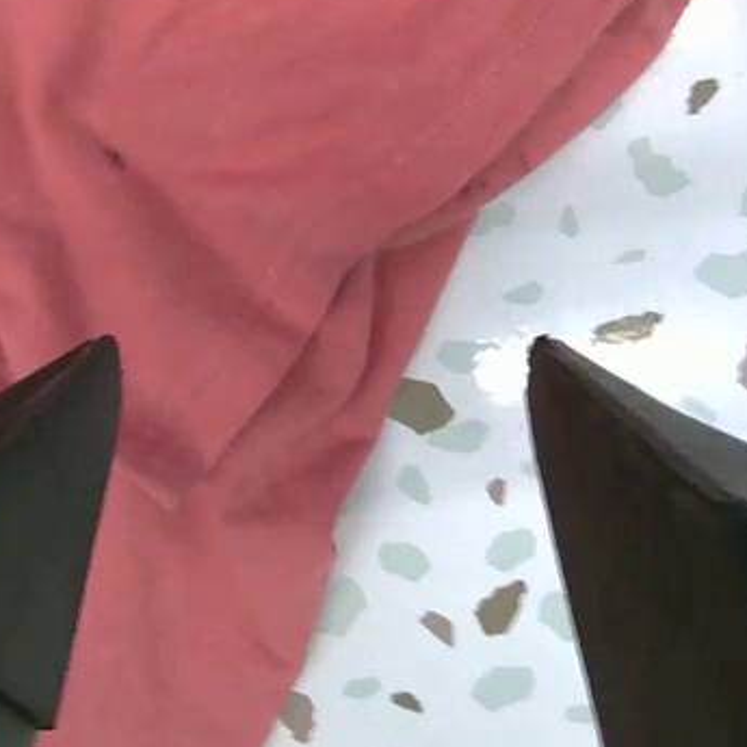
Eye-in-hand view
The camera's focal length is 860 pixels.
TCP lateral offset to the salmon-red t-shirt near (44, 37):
75 millimetres to the left.
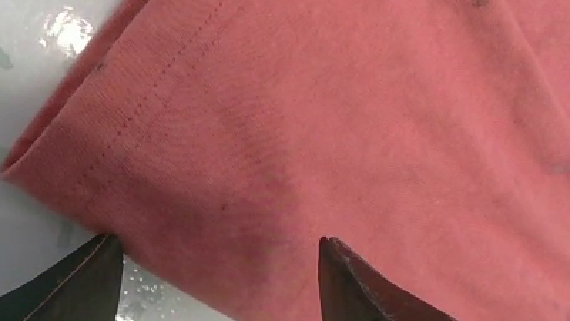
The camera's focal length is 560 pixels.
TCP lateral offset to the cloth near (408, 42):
63 millimetres to the right.
